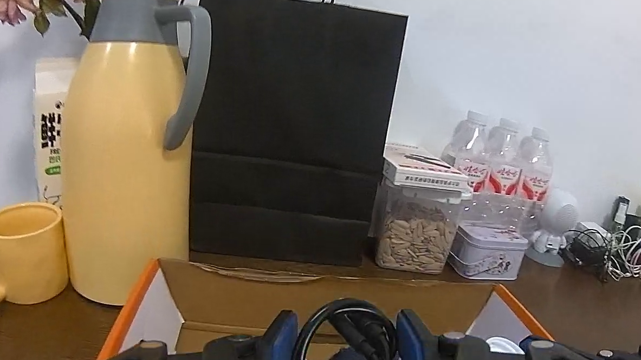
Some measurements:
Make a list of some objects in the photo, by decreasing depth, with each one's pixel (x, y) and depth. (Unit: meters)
plastic water bottle: [535, 156], 0.621 m
plastic water bottle: [502, 145], 0.615 m
plastic water bottle: [465, 151], 0.605 m
clear plastic food container: [418, 227], 0.522 m
white milk carton: [53, 77], 0.348 m

